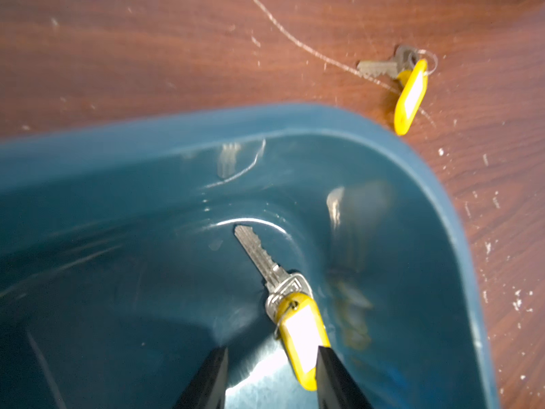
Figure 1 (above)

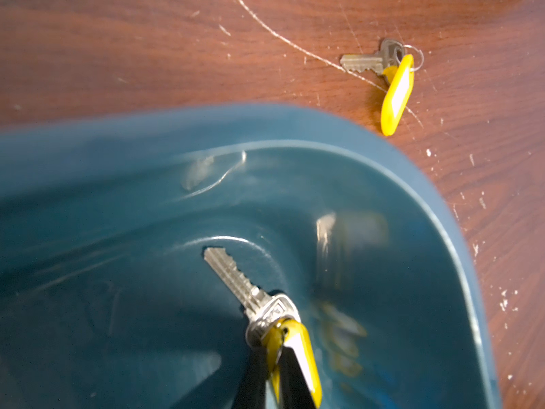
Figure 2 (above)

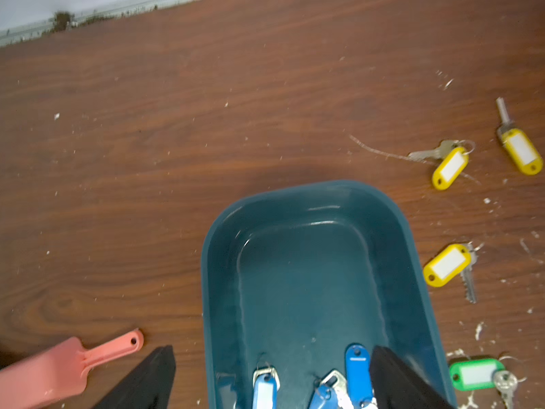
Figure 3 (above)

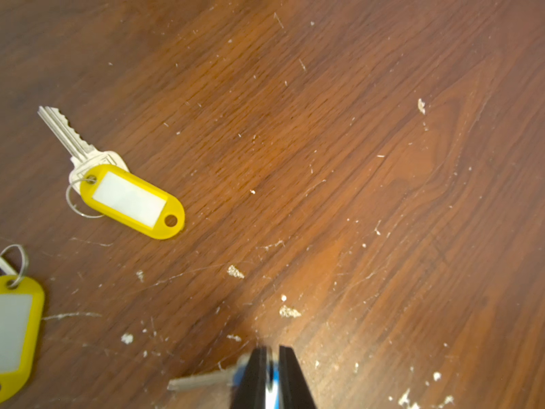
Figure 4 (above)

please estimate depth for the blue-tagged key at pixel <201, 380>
Approximately 10 cm

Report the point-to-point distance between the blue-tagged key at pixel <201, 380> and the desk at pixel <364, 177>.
Approximately 14 cm

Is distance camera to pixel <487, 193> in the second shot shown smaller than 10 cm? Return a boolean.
False

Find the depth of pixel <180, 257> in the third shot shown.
Approximately 25 cm

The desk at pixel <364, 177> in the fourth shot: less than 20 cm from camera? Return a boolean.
True

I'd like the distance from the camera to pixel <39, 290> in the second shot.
Approximately 6 cm

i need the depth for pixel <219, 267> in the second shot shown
Approximately 9 cm

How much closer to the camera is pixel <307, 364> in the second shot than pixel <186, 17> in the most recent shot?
4 cm

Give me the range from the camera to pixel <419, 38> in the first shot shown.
Approximately 16 cm

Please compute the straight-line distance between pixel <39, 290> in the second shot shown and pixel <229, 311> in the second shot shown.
Approximately 6 cm

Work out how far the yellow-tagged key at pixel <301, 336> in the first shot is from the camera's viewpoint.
Approximately 10 cm

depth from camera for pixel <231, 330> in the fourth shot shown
Approximately 11 cm

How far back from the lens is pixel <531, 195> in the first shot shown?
Approximately 22 cm

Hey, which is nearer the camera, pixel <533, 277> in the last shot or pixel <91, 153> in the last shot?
Pixel <91, 153> in the last shot

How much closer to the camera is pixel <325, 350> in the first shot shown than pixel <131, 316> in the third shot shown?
16 cm

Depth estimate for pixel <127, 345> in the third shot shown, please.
Approximately 23 cm

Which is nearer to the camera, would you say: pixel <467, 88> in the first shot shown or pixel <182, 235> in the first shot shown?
Pixel <182, 235> in the first shot shown

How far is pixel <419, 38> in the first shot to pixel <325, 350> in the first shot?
Approximately 19 cm

